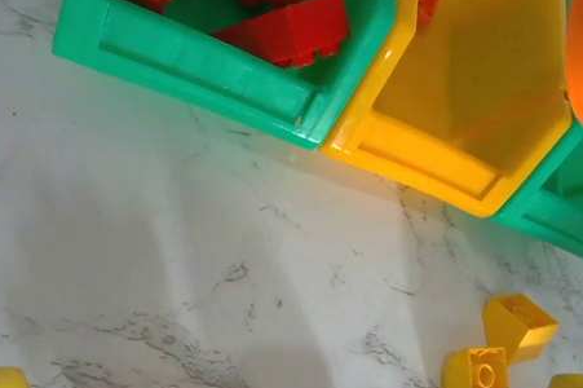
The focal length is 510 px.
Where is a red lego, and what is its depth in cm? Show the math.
Pixel: (287, 35)
Opposite edges: (276, 11), (294, 66)
Size in pixels = sqrt((294 - 276)^2 + (66 - 11)^2) = 58 px
True size ≈ 2.3 cm
Depth = focal length * true size / size in pixels = 510 * 2.3 / 58 = 20.2 cm
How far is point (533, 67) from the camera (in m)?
0.287
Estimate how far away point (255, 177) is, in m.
0.255
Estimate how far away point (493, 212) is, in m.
0.292
